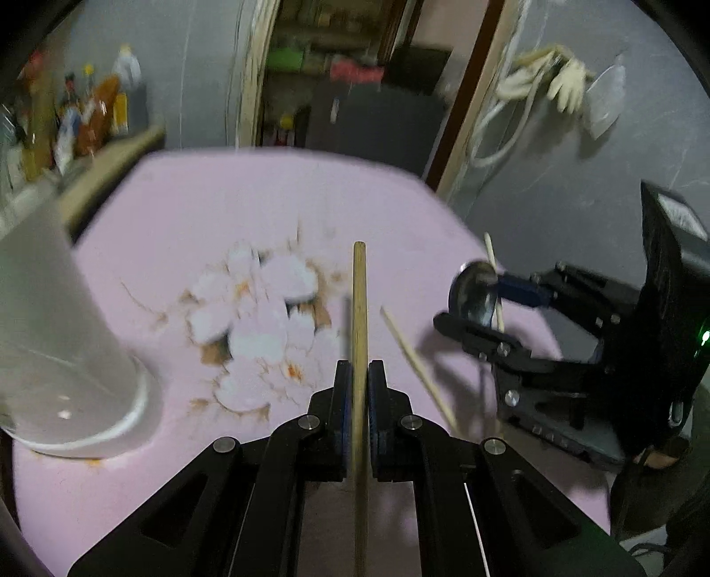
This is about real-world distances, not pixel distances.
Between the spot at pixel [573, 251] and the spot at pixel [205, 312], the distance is 0.844 meters.
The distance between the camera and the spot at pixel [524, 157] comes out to 0.685 meters.
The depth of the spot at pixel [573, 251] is 0.585 meters.
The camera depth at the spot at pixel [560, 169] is 0.570 meters.
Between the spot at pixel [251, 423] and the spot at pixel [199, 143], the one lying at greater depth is the spot at pixel [199, 143].
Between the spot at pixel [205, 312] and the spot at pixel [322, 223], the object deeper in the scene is the spot at pixel [322, 223].
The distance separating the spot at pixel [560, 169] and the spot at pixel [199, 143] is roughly 1.022 meters.
